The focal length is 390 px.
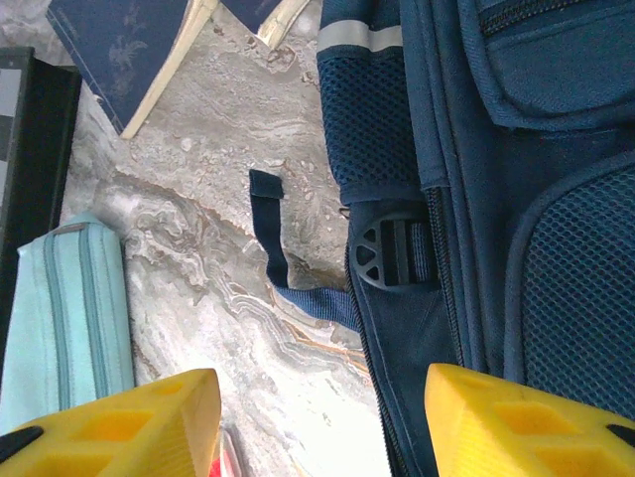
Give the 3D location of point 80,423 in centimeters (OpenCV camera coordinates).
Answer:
(-4.1, 3.2, 6.6)

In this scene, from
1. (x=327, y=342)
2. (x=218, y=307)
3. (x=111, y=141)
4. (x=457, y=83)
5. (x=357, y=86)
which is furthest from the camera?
(x=111, y=141)

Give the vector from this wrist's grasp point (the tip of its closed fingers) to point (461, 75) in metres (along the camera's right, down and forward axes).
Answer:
(0.049, -0.093, 0.041)

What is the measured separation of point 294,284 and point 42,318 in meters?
0.200

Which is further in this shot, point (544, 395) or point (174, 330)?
point (174, 330)

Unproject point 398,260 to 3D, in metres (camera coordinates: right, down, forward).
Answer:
(0.030, 0.009, 0.149)

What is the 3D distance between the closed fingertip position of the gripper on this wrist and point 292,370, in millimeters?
145

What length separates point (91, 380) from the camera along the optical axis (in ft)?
0.913

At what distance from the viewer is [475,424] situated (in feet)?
0.215

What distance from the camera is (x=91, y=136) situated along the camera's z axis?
0.346 metres

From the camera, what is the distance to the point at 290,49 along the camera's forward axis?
239 millimetres

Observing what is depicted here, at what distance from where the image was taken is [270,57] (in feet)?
0.808

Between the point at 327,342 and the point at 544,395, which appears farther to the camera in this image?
the point at 327,342

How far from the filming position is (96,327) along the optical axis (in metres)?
0.286

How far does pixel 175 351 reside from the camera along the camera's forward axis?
0.283 meters

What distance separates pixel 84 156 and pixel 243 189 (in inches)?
7.68

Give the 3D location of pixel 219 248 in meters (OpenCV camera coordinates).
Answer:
(-0.068, 0.007, 0.263)

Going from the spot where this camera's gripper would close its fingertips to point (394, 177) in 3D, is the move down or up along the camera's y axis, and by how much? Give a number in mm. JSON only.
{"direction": "up", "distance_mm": 60}

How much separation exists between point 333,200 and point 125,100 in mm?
200

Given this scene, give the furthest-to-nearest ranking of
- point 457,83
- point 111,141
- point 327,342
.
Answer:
1. point 111,141
2. point 327,342
3. point 457,83

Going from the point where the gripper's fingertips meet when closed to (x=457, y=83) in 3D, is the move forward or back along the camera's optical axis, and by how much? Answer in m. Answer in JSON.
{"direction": "forward", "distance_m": 0.040}

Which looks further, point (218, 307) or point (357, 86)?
point (218, 307)

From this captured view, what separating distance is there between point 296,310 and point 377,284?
9.5cm

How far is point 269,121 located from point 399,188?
12.5cm

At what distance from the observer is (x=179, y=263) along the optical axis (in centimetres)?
28.3

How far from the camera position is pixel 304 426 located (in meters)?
0.225

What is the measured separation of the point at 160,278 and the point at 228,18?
0.193m
